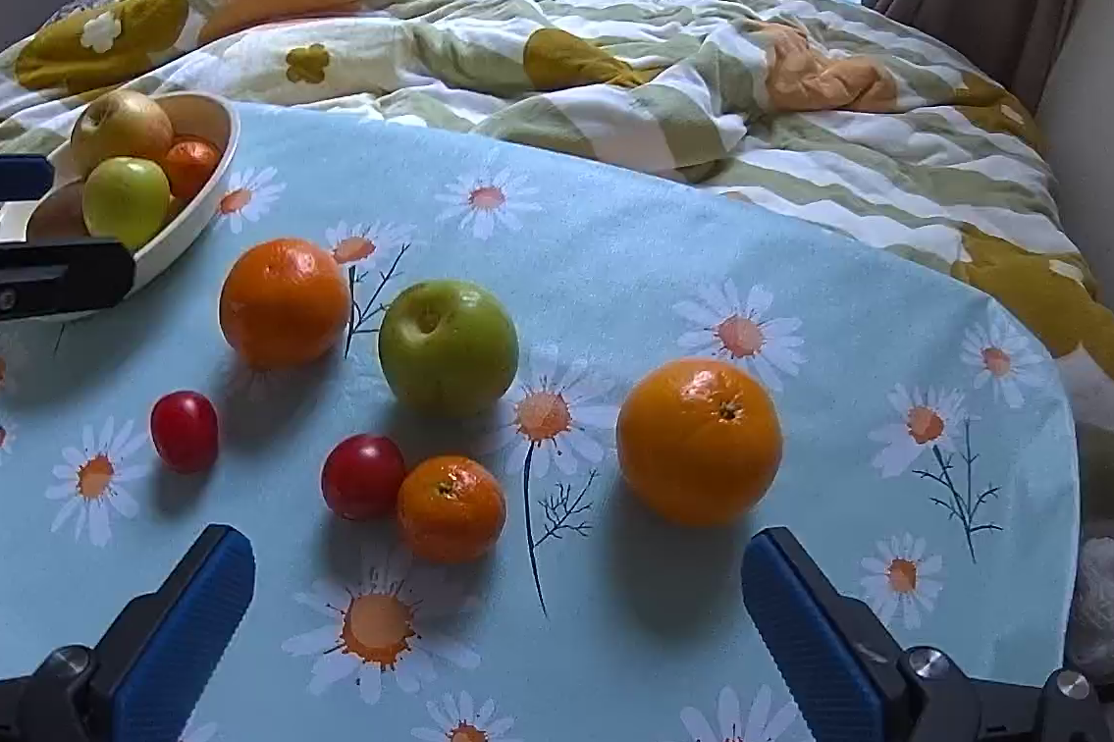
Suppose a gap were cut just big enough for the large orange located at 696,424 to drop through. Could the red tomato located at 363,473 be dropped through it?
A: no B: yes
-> B
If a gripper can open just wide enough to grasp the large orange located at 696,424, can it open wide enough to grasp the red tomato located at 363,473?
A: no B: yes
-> B
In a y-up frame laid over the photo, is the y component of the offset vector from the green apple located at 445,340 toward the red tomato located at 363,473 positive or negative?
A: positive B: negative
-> B
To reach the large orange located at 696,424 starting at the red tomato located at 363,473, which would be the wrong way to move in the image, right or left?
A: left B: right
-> A
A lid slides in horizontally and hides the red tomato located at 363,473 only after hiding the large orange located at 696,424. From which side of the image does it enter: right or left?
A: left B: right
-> B
